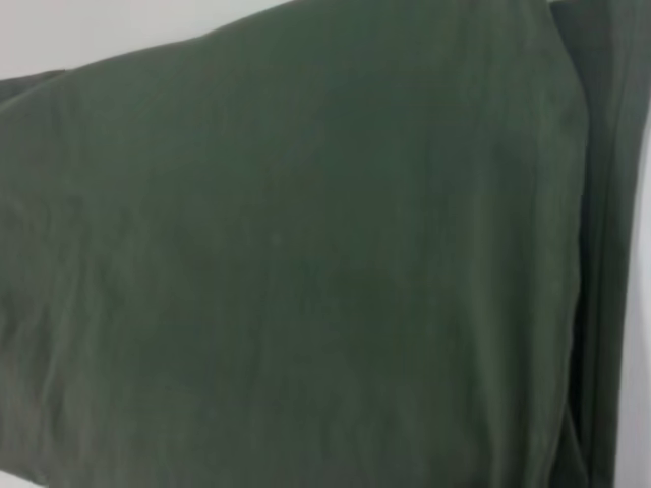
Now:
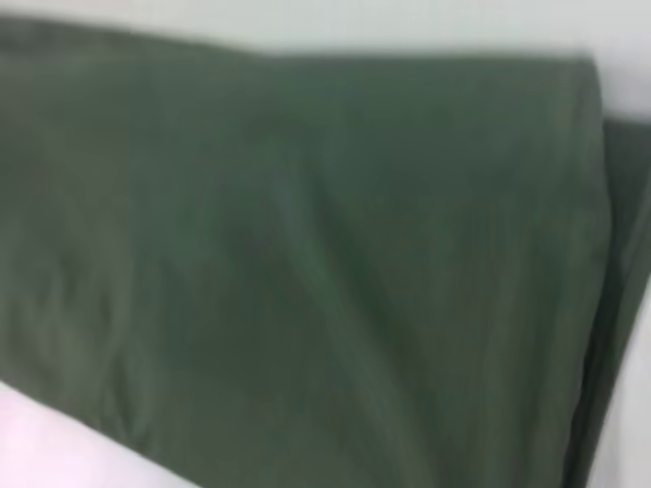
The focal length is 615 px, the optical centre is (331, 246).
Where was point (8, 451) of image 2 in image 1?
out of view
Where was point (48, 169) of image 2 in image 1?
out of view
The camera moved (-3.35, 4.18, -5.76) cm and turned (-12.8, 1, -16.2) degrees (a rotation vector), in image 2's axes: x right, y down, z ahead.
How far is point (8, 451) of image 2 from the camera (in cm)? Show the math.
In image 1: out of view, so can't triangulate
Depth by eye ~ 39.1 cm
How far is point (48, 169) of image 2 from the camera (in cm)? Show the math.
In image 1: out of view, so can't triangulate
Depth by eye ~ 39.9 cm
